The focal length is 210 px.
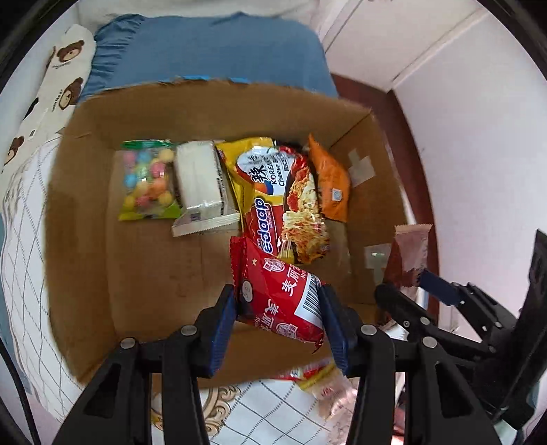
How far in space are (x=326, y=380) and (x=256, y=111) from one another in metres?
0.329

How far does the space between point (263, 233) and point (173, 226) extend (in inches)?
3.71

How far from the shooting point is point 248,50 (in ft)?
2.293

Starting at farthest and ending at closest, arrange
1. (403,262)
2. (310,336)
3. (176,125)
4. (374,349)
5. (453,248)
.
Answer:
1. (453,248)
2. (176,125)
3. (403,262)
4. (310,336)
5. (374,349)

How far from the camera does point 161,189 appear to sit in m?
0.199

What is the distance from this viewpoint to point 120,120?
159mm

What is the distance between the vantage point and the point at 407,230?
0.400ft

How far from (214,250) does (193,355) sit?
6.67 inches

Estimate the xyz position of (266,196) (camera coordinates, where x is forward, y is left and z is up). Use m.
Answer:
(0.218, 0.007, 0.026)

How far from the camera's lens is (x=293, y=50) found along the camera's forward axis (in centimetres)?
75.9

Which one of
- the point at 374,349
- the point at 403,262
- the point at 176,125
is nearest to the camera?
the point at 374,349

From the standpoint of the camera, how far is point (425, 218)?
1.421 metres

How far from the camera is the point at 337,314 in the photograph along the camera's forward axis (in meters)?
0.082

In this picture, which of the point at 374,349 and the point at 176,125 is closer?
the point at 374,349

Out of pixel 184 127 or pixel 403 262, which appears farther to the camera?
pixel 184 127

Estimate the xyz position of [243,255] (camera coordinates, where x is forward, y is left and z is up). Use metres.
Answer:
(0.107, 0.015, -0.017)

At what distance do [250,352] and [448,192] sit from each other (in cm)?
182.2

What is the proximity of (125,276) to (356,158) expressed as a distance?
1.020 ft

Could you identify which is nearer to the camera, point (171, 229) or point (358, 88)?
point (171, 229)

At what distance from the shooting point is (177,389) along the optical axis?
0.042 m

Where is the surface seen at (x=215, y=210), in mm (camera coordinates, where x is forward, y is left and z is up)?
(217, 60, 13)

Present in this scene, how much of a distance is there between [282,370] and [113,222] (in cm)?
22.5

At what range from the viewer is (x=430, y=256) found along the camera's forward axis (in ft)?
4.463
